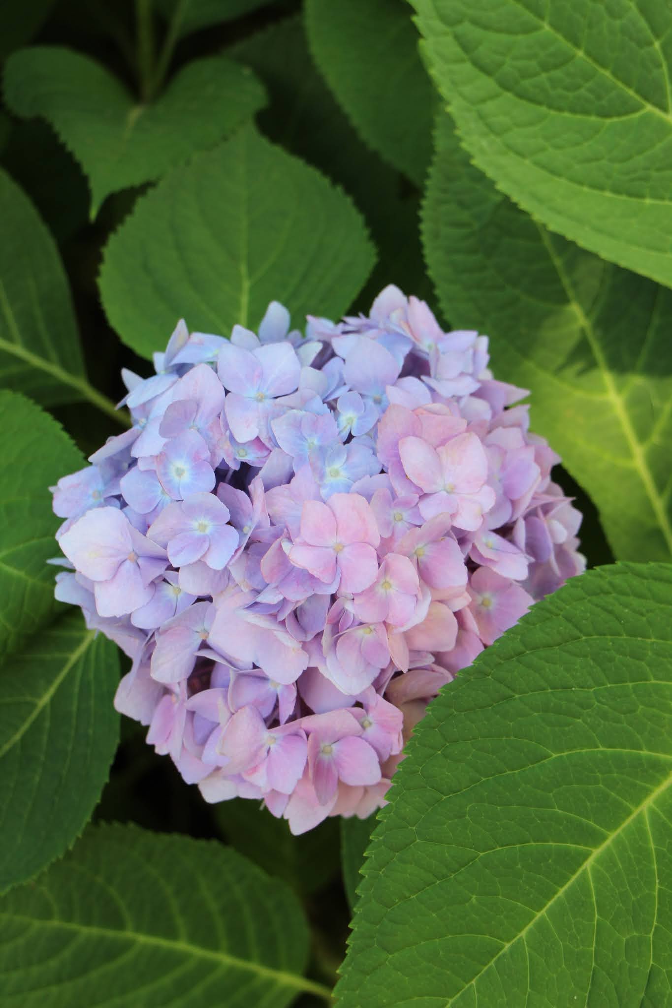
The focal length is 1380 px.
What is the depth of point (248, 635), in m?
0.393
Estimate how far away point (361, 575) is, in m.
0.384
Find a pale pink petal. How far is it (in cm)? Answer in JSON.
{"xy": [286, 762], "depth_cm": 40.4}
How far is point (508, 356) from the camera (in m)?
0.535
